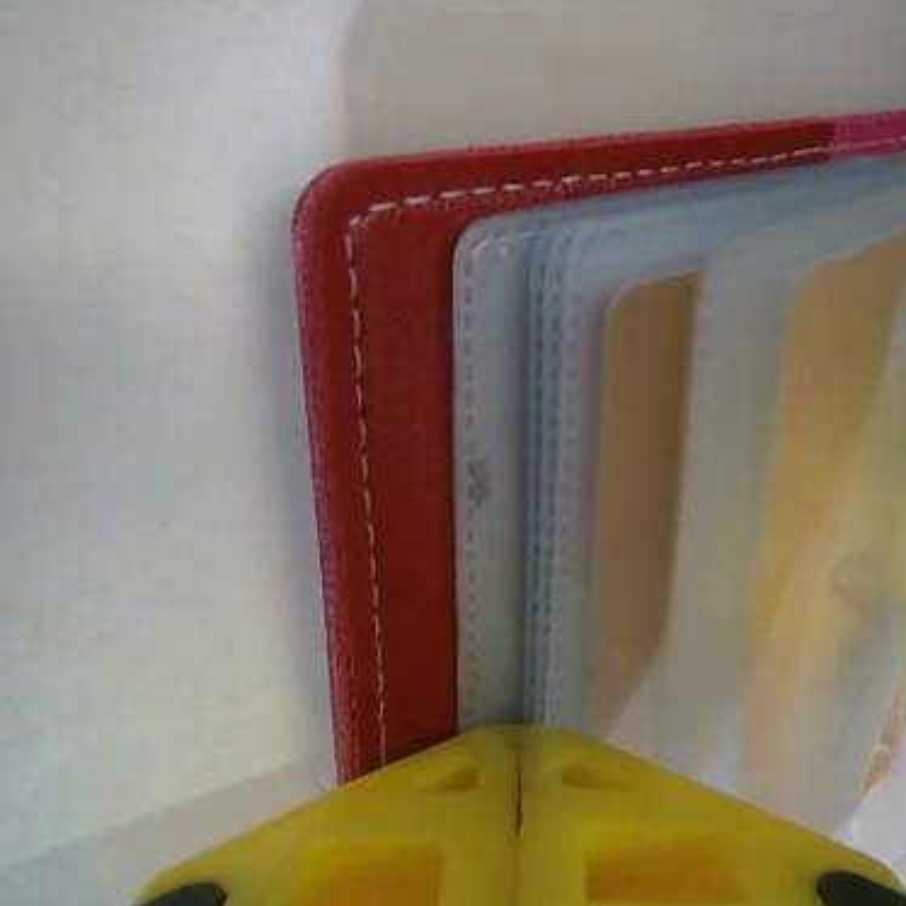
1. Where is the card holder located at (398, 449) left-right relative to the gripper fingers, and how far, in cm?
1.0 cm to the left
